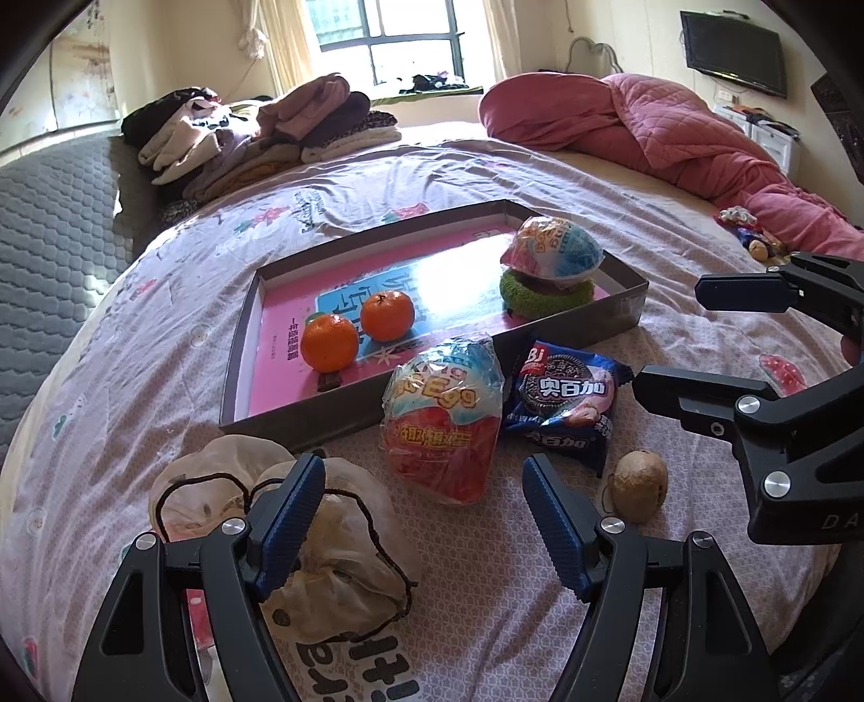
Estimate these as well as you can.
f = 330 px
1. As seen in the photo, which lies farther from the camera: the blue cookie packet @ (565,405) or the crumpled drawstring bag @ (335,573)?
The blue cookie packet, it's more distant.
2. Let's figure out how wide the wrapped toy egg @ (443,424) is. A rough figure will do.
It's about 5cm across.
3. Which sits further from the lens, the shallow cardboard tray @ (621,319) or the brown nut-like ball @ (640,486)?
The shallow cardboard tray is more distant.
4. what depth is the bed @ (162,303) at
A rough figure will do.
37cm, roughly.
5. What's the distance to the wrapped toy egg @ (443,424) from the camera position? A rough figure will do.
Its depth is about 13cm.
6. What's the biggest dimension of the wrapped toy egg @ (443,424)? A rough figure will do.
Around 7cm, longest side.
